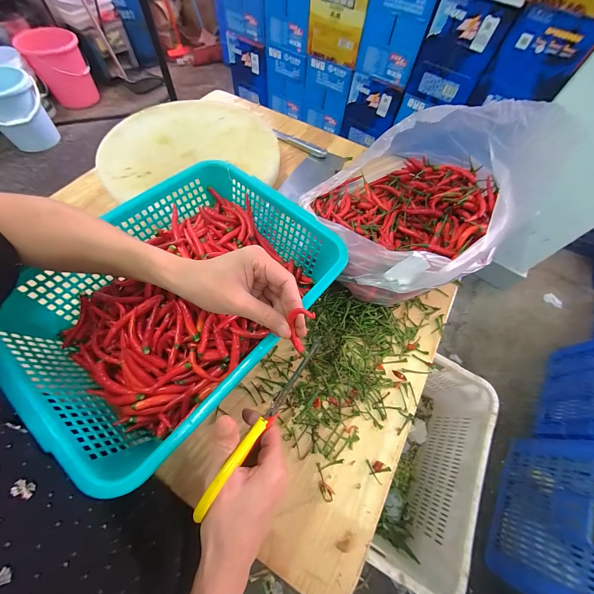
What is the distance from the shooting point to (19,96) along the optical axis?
1.509m

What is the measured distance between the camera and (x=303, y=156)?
623 millimetres

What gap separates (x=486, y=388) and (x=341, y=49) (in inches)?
54.19

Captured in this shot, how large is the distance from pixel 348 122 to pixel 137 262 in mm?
1326

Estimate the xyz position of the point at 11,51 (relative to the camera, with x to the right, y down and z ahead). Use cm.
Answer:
(-177.0, -151.9, 160.4)

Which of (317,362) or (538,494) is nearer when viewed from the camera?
(317,362)

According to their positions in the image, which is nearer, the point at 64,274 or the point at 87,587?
the point at 87,587

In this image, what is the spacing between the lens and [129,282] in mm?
390

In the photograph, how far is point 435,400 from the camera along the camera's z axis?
108.9 centimetres

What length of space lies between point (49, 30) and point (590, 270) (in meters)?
3.651

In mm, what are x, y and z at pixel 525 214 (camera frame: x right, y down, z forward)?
(960, -347, 1087)

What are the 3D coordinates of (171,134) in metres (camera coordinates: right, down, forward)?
(-0.280, -0.362, 0.578)

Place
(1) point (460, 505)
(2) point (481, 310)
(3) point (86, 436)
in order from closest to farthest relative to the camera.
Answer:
(3) point (86, 436) → (1) point (460, 505) → (2) point (481, 310)

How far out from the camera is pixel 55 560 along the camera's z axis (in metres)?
0.175

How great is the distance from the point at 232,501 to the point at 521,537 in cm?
115.5

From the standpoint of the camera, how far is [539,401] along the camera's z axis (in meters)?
1.140

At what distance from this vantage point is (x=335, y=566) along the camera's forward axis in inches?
11.62

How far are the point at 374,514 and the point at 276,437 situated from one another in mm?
172

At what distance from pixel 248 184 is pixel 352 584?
53.8 cm

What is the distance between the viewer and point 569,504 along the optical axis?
0.757m

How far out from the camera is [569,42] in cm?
73.2

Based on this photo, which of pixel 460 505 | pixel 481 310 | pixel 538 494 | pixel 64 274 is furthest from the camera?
pixel 481 310

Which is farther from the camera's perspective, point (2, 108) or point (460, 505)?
point (2, 108)
